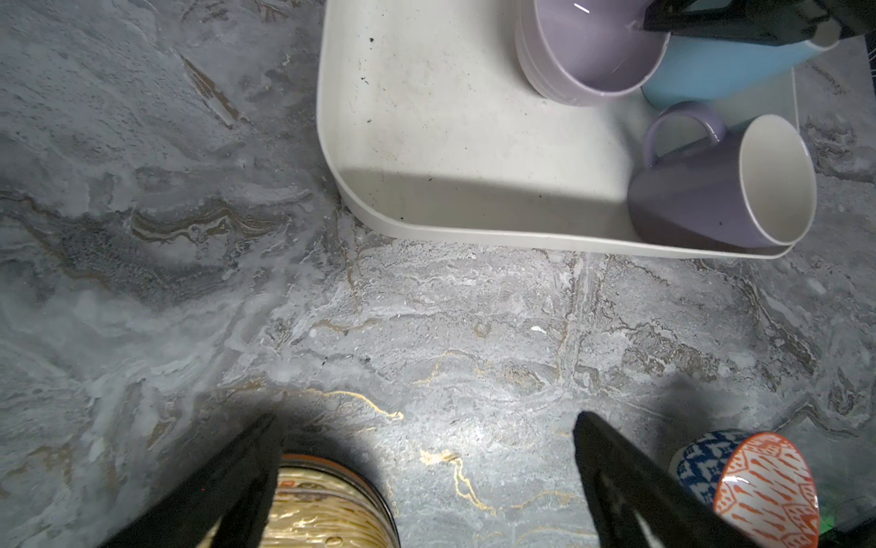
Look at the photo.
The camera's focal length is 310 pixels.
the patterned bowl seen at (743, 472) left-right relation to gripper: Right.
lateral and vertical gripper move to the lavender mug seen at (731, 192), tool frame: 0.206 m to the right and 0.031 m up.
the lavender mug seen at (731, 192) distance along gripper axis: 0.140 m.
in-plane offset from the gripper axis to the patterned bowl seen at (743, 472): 0.275 m to the right and 0.189 m down.
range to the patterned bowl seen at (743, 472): 0.268 m.
